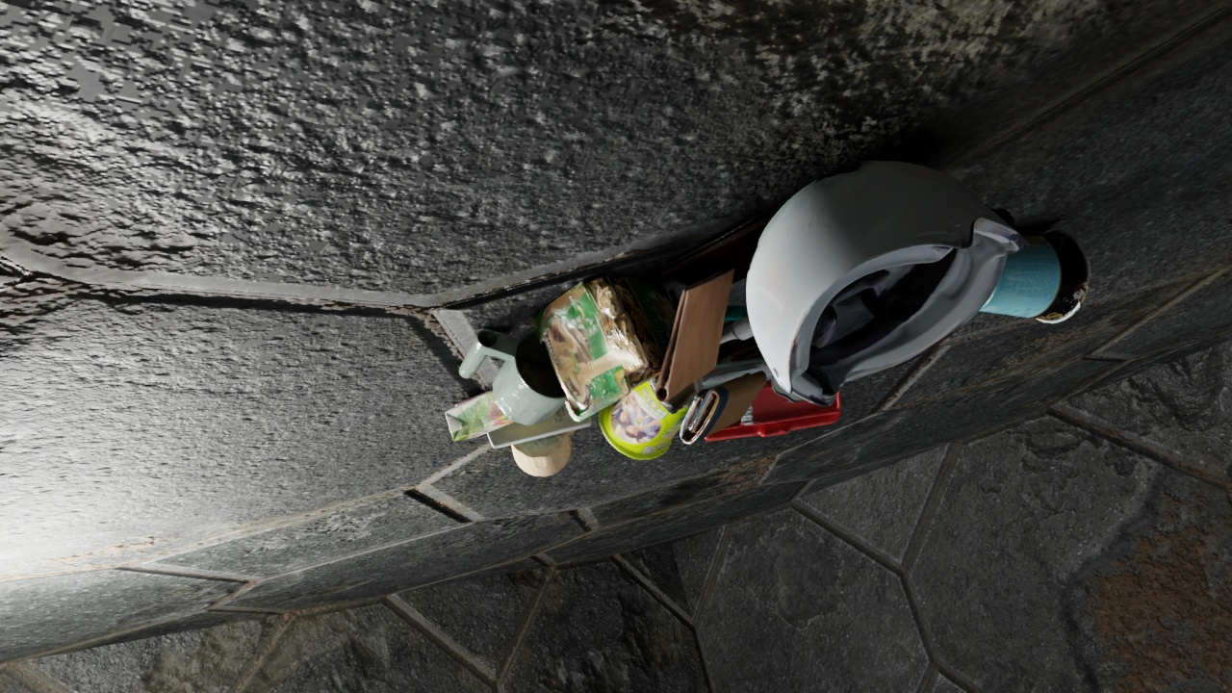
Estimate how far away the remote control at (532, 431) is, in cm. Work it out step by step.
Edges: (493, 448), (589, 418)
True size parallel to the image plane ≈ 13.1 cm
Size in the image = √((589 − 493)² + (448 − 418)²) = 101 px
Focal length ≈ 880 px
Depth = focal length × true size / size in the image = 880 × 13.1 / 101 = 114.1 cm
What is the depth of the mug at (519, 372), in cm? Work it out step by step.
Edges: (477, 334), (560, 408)
True size parallel to the image plane ≈ 11.8 cm
Size in the image = √((560 − 477)² + (408 − 334)²) = 111 px
Depth = focal length × true size / size in the image = 880 × 11.8 / 111 = 93.5 cm
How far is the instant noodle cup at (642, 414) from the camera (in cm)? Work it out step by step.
Edges: (655, 379), (606, 441)
True size parallel to the image plane ≈ 10.2 cm
Size in the image = √((655 − 606)² + (441 − 379)²) = 79 px
Depth = focal length × true size / size in the image = 880 × 10.2 / 79 = 113.6 cm
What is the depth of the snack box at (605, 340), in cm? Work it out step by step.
Edges: (554, 371), (670, 302)
True size parallel to the image plane ≈ 13.5 cm
Size in the image = √((670 − 554)² + (371 − 302)²) = 135 px
Depth = focal length × true size / size in the image = 880 × 13.5 / 135 = 88.0 cm
